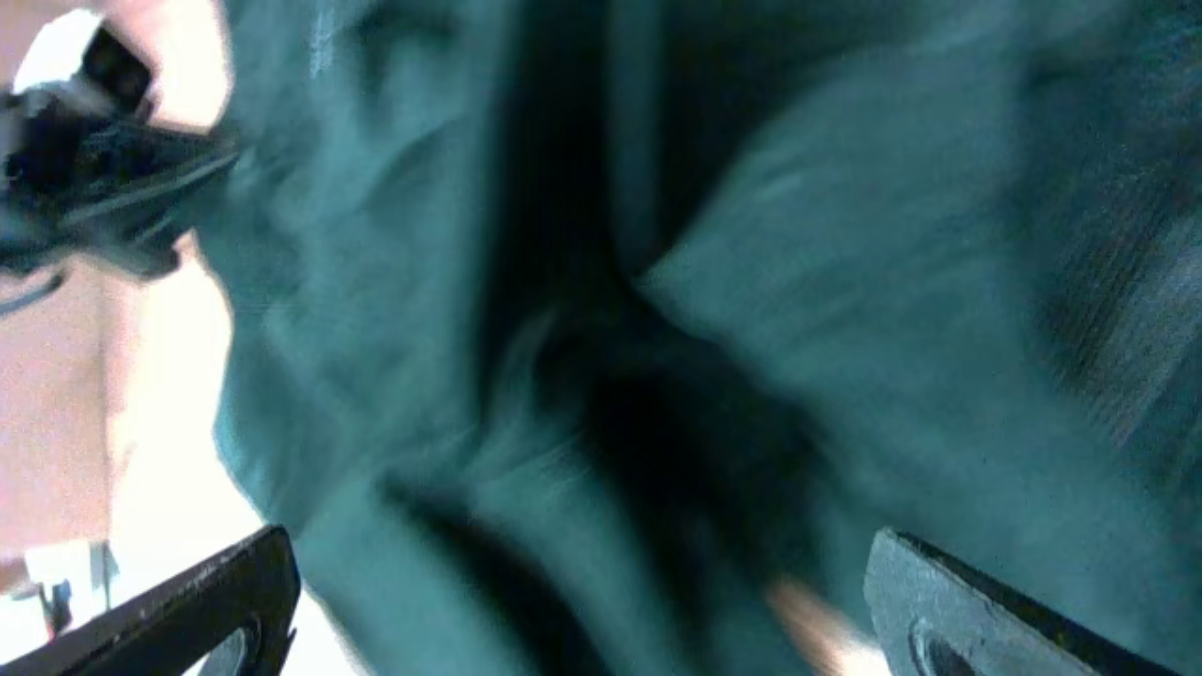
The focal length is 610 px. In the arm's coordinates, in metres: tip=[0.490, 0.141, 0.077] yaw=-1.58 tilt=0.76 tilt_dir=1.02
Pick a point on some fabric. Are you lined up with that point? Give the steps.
Fabric: at (707, 273)
Where the gripper would land if lowered vertically: (801, 453)
Offset right in the picture ~ -0.028 m
Offset up in the picture ~ 0.049 m
Picture right, in the arm's axes = (cos(yaw), sin(yaw)) = (cos(-1.58), sin(-1.58)) = (-0.009, -1.000)
Picture up, in the arm's axes = (-sin(yaw), cos(yaw)) = (1.000, -0.009)
Move = offset right * picture right + offset up * picture up = -0.028 * (-0.009, -1.000) + 0.049 * (1.000, -0.009) = (0.049, 0.028) m
Goal = tip + move = (0.490, 0.141) + (0.049, 0.028) = (0.539, 0.169) m
Length of the move = sqrt(0.049**2 + 0.028**2) = 0.056 m
Lined up (within 0.02 m)? 0.056 >= 0.02, so no
